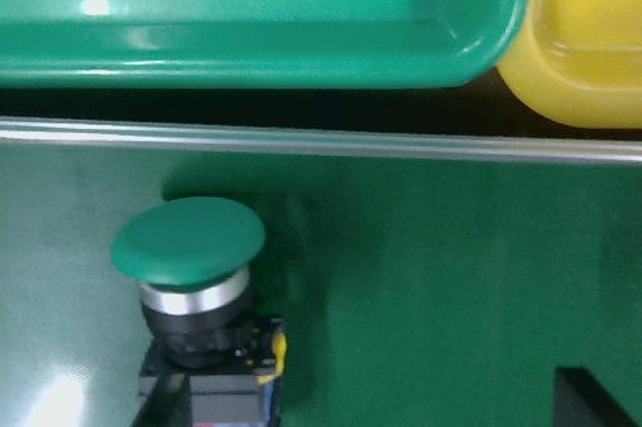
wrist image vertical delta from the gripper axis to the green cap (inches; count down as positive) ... -1.4
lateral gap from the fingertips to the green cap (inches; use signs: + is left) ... +1.9
